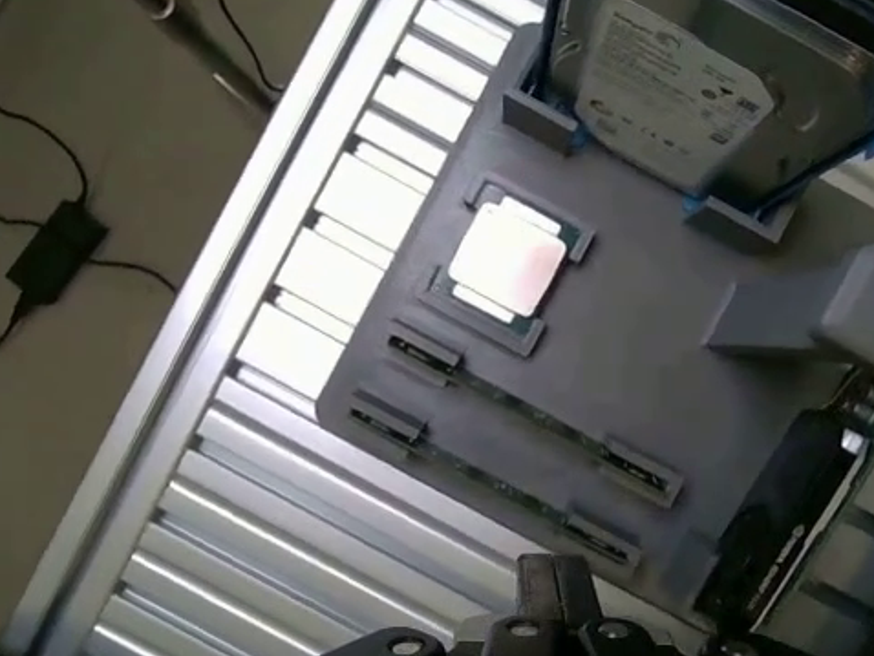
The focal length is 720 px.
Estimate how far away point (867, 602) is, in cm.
34.0
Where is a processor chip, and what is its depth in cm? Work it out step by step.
Position in the image: (509, 254)
Edges: (464, 236), (549, 283)
Size in the image = sqrt((549 - 464)**2 + (283 - 236)**2) = 97 px
Actual size ~ 4.2 cm
Distance from the camera = focal length * actual size / size in the image = 720 * 4.2 / 97 = 31.2 cm
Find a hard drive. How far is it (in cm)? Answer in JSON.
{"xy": [728, 66], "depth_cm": 20.7}
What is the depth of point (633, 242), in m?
0.326
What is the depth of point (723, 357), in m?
0.328
